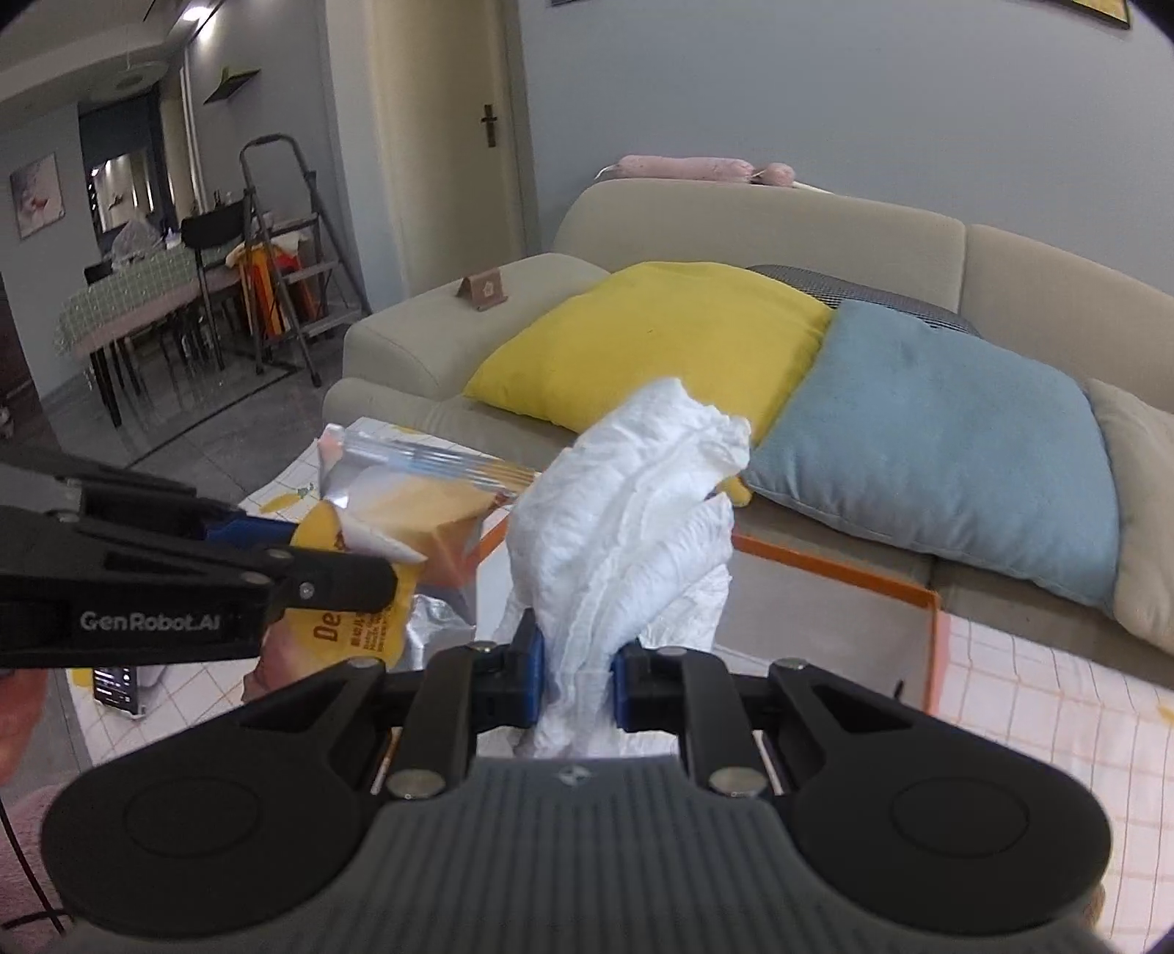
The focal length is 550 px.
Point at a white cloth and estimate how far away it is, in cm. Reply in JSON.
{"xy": [617, 541], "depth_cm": 11.8}
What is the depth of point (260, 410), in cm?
187.8
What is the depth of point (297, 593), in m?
0.131
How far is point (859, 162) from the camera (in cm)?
94.6
